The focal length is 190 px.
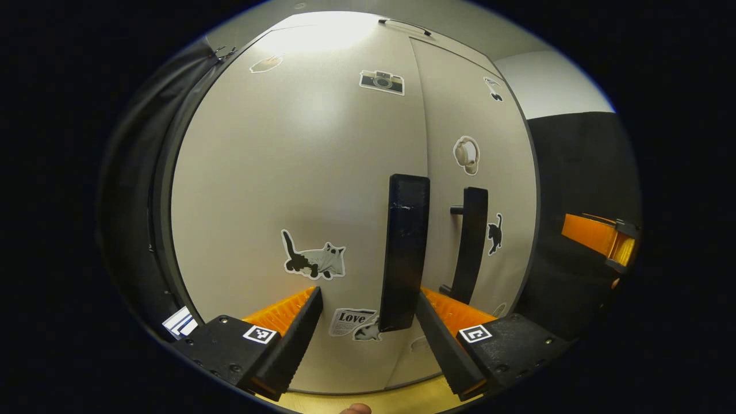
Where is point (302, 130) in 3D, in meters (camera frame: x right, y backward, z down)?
(-0.052, -0.130, -0.074)

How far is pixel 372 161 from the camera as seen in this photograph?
0.14m

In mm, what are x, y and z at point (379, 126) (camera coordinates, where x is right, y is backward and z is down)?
(10, -140, -80)

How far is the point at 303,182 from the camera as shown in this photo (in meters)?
0.13

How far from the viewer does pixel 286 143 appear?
12.9 cm

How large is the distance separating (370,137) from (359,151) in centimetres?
1.8

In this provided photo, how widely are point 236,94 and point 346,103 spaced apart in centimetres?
12.0

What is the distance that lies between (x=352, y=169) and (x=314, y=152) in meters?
0.03

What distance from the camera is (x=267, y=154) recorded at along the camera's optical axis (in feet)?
0.41

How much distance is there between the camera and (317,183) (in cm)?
13.3

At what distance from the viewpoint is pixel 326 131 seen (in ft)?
0.44

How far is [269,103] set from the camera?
4.88 inches

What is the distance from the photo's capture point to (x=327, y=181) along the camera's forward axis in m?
0.13

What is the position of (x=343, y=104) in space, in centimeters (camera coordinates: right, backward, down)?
(-2.0, -13.5, -10.6)

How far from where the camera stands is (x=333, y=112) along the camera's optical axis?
134 millimetres
